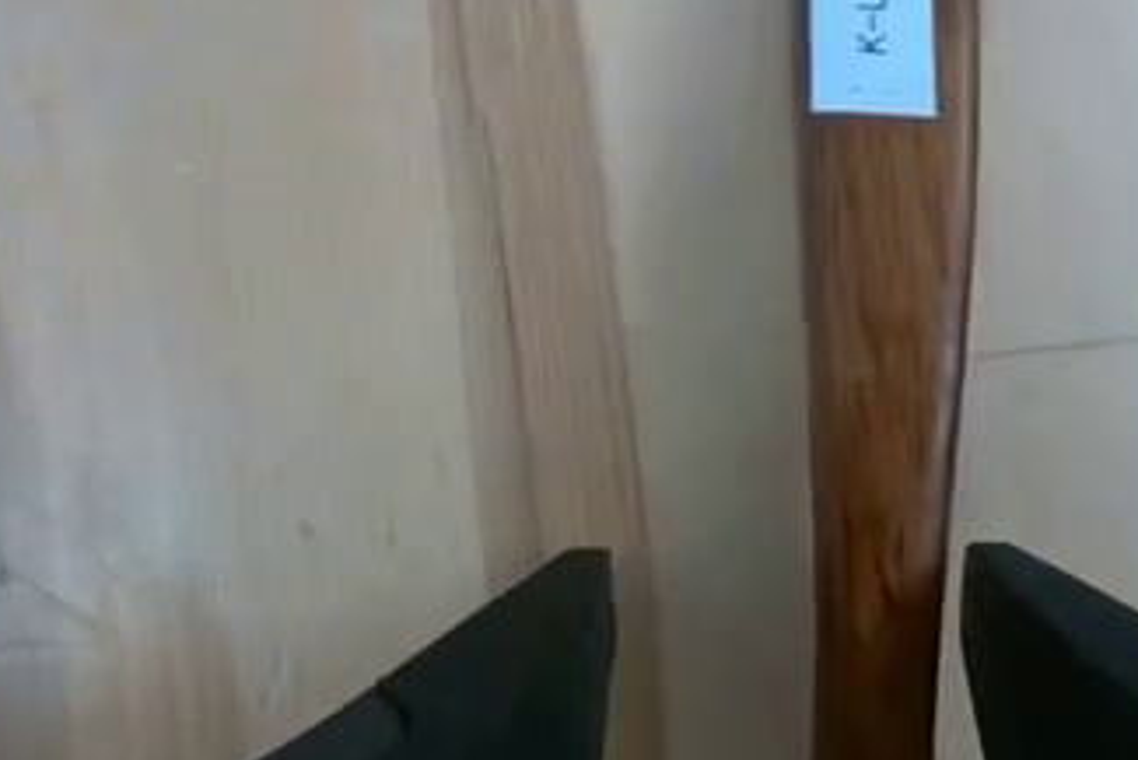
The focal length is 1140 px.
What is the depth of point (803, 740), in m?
0.115
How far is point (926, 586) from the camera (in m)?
0.105
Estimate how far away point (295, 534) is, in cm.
10.9
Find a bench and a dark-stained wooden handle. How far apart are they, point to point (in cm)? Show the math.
Bench: at (85, 288), depth ≈ 10.8 cm
Dark-stained wooden handle: at (880, 394), depth ≈ 10.5 cm
Gap across the image ≈ 7.6 cm
Depth gap = 10.8 − 10.5 = 0.3 cm
Straight-line distance = √(gap across the image² + depth gap²) = √(7.6² + 0.3²) = 7.6 cm
